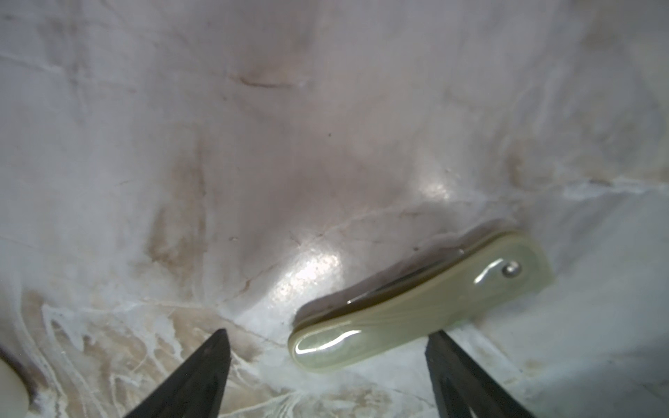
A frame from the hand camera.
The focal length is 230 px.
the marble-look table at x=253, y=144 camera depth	3.1 in
